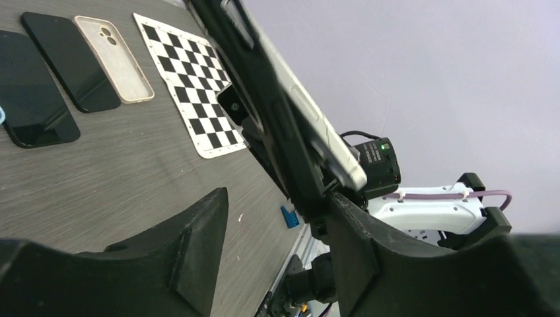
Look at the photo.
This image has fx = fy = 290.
what sideways move puts the gripper in line with the black phone @ [39, 123], in centimeters?
Left: 27.9 cm
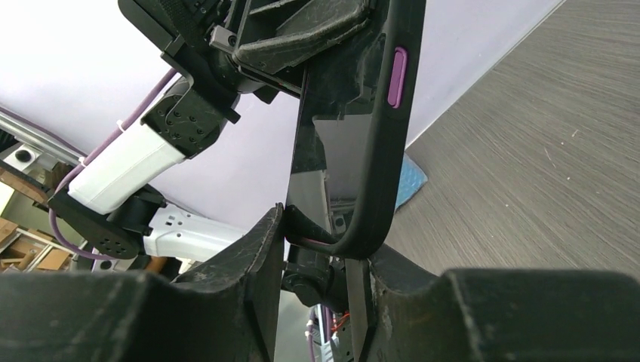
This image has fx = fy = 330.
what sideways move puts the gripper in line with the phone, in centimeters?
Right: 1.6 cm
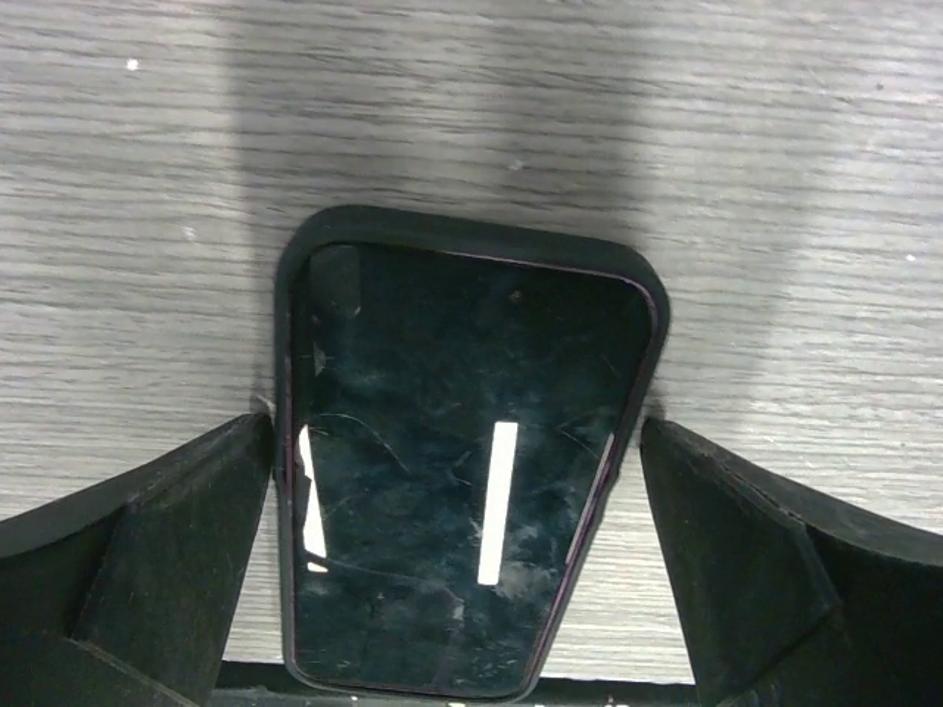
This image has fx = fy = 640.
what sideways move puts the gripper in line with the phone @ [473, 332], in centimeters?
Right: 0.4 cm
